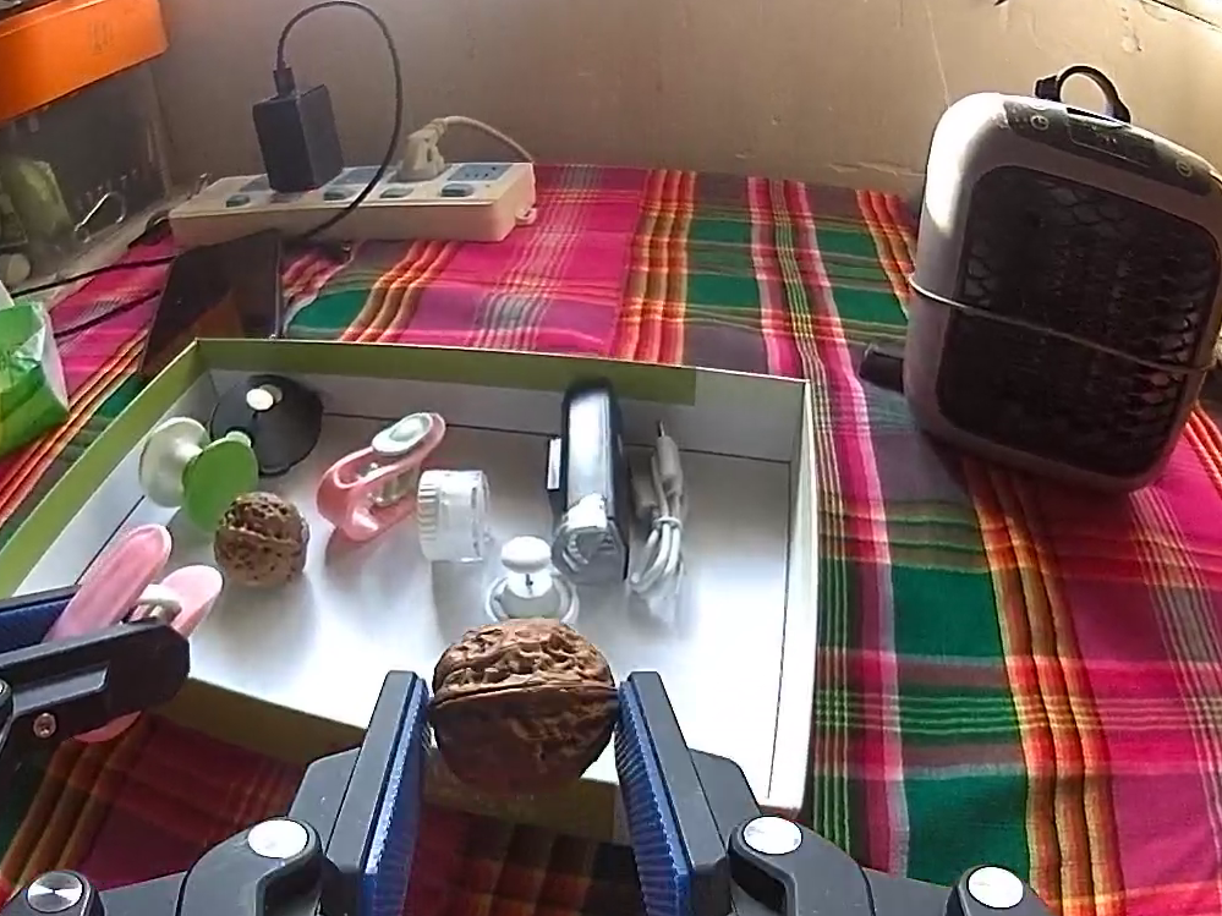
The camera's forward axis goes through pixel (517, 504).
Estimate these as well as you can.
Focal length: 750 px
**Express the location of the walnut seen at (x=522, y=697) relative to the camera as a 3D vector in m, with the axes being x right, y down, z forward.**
(0.001, 0.028, 0.109)

